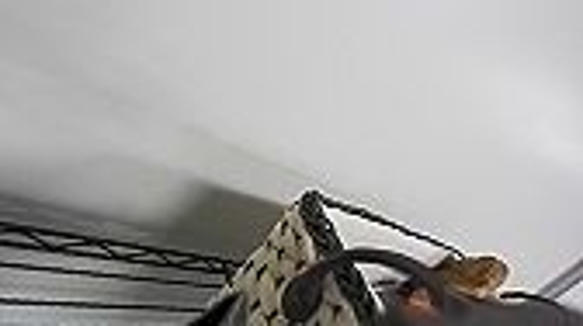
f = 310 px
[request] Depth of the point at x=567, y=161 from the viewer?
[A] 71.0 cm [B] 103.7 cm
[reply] [A]
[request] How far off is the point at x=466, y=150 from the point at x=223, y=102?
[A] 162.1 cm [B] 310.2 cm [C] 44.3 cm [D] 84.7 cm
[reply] [C]
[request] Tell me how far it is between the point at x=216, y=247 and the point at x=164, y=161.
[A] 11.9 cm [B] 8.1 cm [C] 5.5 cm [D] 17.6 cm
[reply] [D]
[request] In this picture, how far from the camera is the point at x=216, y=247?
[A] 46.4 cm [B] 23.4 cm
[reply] [A]
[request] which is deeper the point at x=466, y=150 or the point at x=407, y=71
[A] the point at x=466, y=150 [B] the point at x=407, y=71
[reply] [A]
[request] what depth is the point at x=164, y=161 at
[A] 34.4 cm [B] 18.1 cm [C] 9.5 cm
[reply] [A]
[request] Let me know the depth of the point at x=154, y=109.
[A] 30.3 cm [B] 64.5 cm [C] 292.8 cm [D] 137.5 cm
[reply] [A]
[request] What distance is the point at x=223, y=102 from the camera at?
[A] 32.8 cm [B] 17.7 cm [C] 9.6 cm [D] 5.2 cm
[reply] [A]
